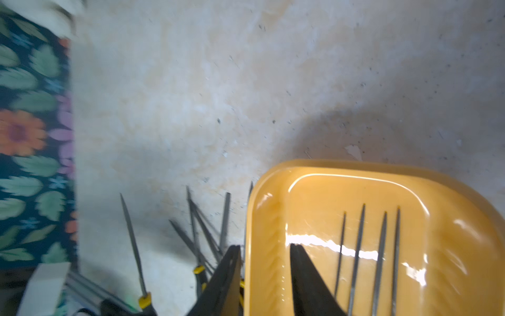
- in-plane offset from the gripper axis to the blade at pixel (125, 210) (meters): left 0.277, down 0.168
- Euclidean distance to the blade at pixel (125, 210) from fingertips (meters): 0.387
